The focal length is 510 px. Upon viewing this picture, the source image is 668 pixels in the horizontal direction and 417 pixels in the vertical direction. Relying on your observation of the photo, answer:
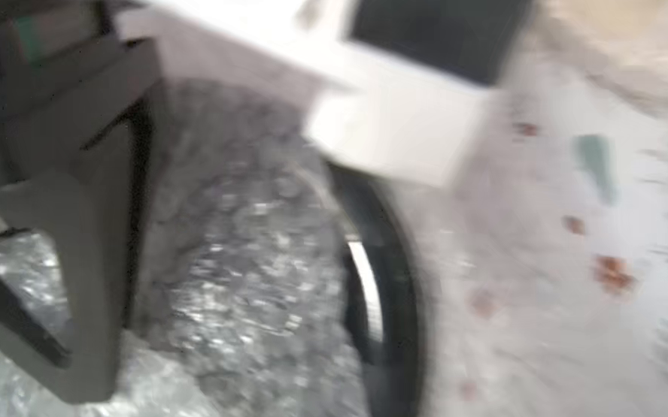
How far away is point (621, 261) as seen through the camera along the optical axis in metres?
0.222

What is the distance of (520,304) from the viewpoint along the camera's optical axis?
0.203m

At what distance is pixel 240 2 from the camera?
86 millimetres

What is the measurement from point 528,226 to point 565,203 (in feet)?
0.070

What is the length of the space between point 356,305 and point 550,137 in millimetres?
116

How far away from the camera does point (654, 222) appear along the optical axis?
23.3cm

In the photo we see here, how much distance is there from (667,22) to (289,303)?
183 mm

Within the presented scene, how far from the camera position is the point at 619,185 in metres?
0.234

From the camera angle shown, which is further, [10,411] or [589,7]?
[589,7]

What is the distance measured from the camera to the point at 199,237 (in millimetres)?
176

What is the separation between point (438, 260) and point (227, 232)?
0.082m

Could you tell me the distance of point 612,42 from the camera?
223 millimetres

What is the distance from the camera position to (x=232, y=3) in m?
0.085

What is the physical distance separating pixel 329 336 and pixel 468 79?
107 mm

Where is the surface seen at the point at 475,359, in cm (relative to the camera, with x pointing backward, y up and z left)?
(-19.1, -5.3, -5.2)

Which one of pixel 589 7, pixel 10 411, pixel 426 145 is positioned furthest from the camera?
pixel 589 7

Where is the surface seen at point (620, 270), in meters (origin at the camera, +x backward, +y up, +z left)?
(-0.220, -0.025, -0.117)

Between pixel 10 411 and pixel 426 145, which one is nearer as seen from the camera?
pixel 426 145

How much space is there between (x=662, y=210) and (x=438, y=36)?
0.191 metres

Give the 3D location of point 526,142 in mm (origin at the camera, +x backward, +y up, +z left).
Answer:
(-228, 26, -81)

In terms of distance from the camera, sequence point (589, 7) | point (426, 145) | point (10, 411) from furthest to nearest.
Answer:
point (589, 7)
point (10, 411)
point (426, 145)

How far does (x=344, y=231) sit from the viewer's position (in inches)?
7.58
